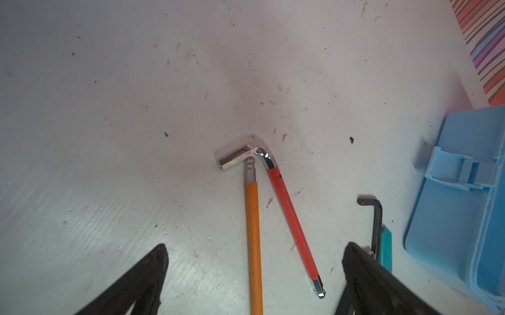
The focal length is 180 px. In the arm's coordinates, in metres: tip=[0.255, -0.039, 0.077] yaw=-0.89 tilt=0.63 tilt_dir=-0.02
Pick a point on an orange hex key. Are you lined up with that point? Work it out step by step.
Orange hex key: at (252, 231)
Where the gripper would land if it went straight down: (219, 216)
Error right in the picture ≈ 0.029 m
Error up in the picture ≈ -0.015 m
Picture right, in the arm's axes = (cos(yaw), sin(yaw)) = (cos(-0.89), sin(-0.89)) = (0.629, -0.777)
Picture up, in the arm's axes = (-sin(yaw), cos(yaw)) = (0.777, 0.629)
Move = error right × picture right + error up × picture up = 0.029 × (0.629, -0.777) + (-0.015) × (0.777, 0.629) = (0.007, -0.032) m
New position = tip + move = (0.255, -0.039) + (0.007, -0.032) = (0.262, -0.071) m
Length of the move = √(0.007² + (-0.032)²) = 0.033 m
Lined up (within 0.02 m)? 0.033 ≥ 0.02, so no
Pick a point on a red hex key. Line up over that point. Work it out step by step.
Red hex key: at (292, 218)
Where the gripper would land if it went straight down: (219, 216)
Error right in the picture ≈ 0.071 m
Error up in the picture ≈ -0.009 m
Picture right, in the arm's axes = (cos(yaw), sin(yaw)) = (cos(-0.89), sin(-0.89)) = (0.629, -0.777)
Picture up, in the arm's axes = (-sin(yaw), cos(yaw)) = (0.777, 0.629)
Move = error right × picture right + error up × picture up = 0.071 × (0.629, -0.777) + (-0.009) × (0.777, 0.629) = (0.038, -0.061) m
New position = tip + move = (0.255, -0.039) + (0.038, -0.061) = (0.293, -0.100) m
Length of the move = √(0.038² + (-0.061)²) = 0.072 m
Lined up already (within 0.02 m)? 0.072 ≥ 0.02, so no
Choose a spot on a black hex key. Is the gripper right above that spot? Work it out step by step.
Black hex key: at (377, 223)
Where the gripper would land if it went straight down: (219, 216)
Error right in the picture ≈ 0.214 m
Error up in the picture ≈ -0.038 m
Picture right, in the arm's axes = (cos(yaw), sin(yaw)) = (cos(-0.89), sin(-0.89)) = (0.629, -0.777)
Picture up, in the arm's axes = (-sin(yaw), cos(yaw)) = (0.777, 0.629)
Move = error right × picture right + error up × picture up = 0.214 × (0.629, -0.777) + (-0.038) × (0.777, 0.629) = (0.105, -0.190) m
New position = tip + move = (0.255, -0.039) + (0.105, -0.190) = (0.360, -0.229) m
Length of the move = √(0.105² + (-0.190)²) = 0.217 m
Lined up (within 0.02 m)? 0.217 ≥ 0.02, so no
